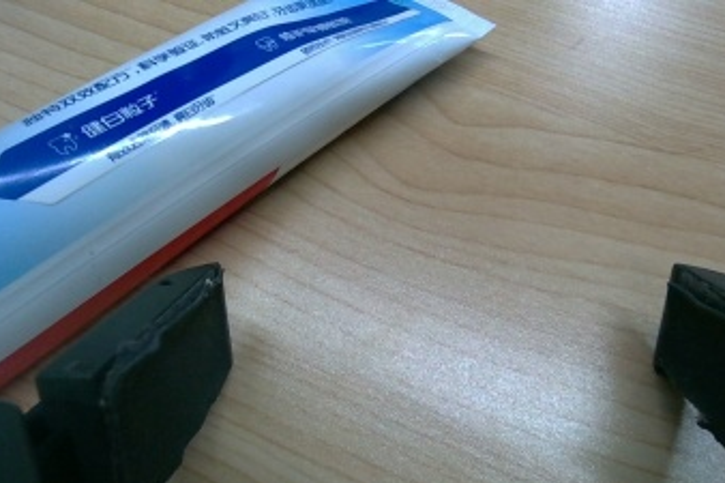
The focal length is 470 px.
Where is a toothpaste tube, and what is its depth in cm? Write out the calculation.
Position in the image: (164, 119)
Opposite edges: (112, 71), (221, 220)
Size in the image = sqrt((221 - 112)**2 + (220 - 71)**2) = 185 px
True size ~ 3.8 cm
Distance from the camera = focal length * true size / size in the image = 470 * 3.8 / 185 = 9.7 cm
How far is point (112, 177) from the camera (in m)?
0.09
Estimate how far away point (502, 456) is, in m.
0.09
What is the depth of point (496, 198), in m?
0.12
